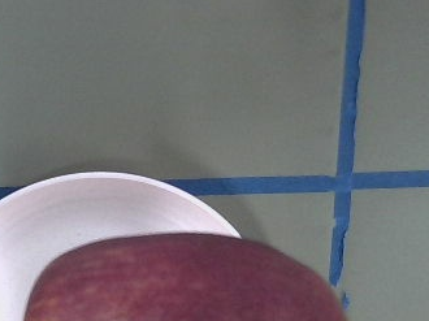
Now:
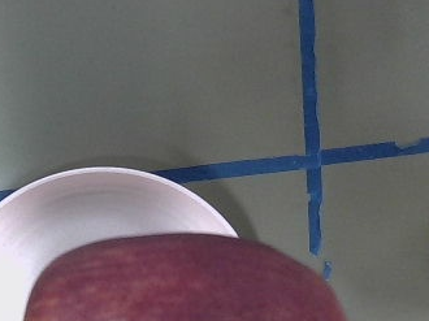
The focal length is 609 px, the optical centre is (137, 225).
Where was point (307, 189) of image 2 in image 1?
[333, 213]
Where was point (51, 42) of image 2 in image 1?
[68, 25]
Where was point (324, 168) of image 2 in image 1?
[354, 192]
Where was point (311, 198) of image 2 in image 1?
[336, 223]
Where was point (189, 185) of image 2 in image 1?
[203, 197]
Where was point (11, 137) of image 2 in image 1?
[13, 128]
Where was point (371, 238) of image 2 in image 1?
[396, 271]
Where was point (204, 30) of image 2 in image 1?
[240, 28]
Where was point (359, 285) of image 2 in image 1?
[377, 320]
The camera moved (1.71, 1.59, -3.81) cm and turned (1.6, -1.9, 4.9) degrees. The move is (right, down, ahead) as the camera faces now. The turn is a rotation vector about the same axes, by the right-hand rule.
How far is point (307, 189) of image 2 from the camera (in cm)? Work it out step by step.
Match in image 1: (333, 213)
Lens distortion: small
Corrected for the turn = (333, 213) rotated by (-1.6, 1.9, -4.9) degrees = (354, 212)
Disparity in x = 354 - 307 = 47 px
Pixels from centre = 354 - 137 = 217 px
Depth = (focal length * move right - pixels from centre * move ahead) / disparity = (609 * 1.71 - 217 * (-3.81)) / 47 = (1041.39 - (-826.77)) / 47 = 1868.16 / 47 = 39.7 cm
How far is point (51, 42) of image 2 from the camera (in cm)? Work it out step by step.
Match in image 1: (68, 25)
Lens distortion: small
Corrected for the turn = (68, 25) rotated by (-1.6, 1.9, -4.9) degrees = (73, 50)
Disparity in x = 73 - 51 = 22 px
Pixels from centre = 73 - 137 = -64 px
Depth = (focal length * move right - pixels from centre * move ahead) / disparity = (609 * 1.71 - (-64) * (-3.81)) / 22 = (1041.39 - 243.84) / 22 = 797.55 / 22 = 36.3 cm
